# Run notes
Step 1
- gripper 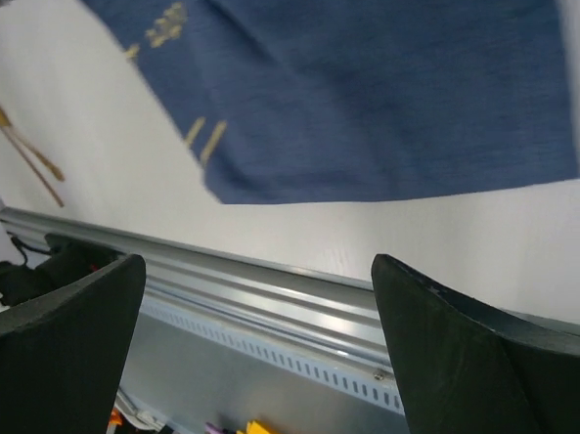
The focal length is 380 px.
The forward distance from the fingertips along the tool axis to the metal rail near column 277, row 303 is 9.4 centimeters.
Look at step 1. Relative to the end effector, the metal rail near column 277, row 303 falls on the right.
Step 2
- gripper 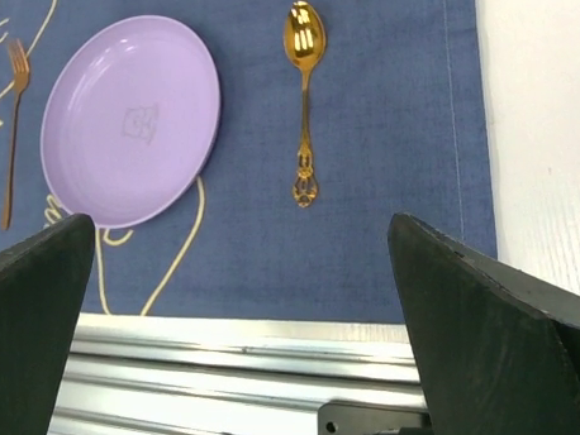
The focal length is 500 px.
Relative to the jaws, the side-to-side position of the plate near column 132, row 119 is 10.8 centimeters left.
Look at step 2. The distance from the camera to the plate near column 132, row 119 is 46.9 centimeters.
